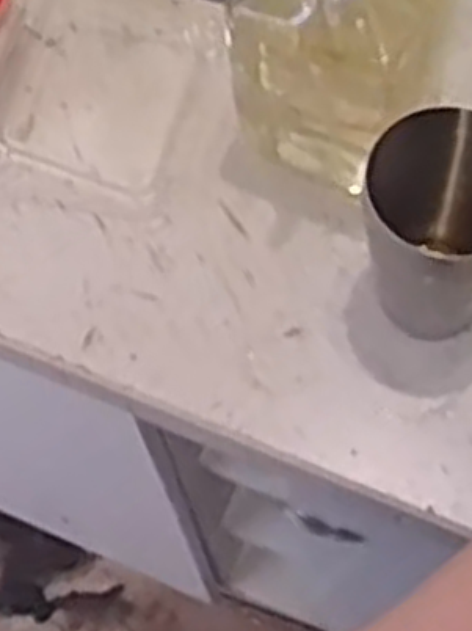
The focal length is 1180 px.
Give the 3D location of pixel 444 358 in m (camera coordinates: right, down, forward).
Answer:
(0.113, 0.023, 0.649)

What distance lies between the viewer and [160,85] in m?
0.716

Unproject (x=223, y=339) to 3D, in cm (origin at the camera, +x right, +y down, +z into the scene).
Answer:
(-0.7, 1.3, 66.4)

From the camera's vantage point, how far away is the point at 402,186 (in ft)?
1.806

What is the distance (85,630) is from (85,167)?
30.57 inches

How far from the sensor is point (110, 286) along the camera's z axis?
0.682 m

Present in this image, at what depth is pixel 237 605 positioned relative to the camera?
1.305m

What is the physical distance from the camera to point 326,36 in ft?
1.939

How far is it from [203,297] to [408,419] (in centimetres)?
13.3

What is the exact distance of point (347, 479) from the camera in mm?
629

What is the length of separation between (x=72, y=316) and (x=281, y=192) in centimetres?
14.1

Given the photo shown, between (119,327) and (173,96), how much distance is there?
14.8cm

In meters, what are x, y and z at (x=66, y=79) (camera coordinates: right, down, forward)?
(-0.106, -0.148, 0.731)

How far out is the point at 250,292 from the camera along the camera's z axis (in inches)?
26.50

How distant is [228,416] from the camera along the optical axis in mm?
646

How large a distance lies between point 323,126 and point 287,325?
112 millimetres

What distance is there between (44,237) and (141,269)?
2.47 inches

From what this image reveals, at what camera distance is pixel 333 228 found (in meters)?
0.684
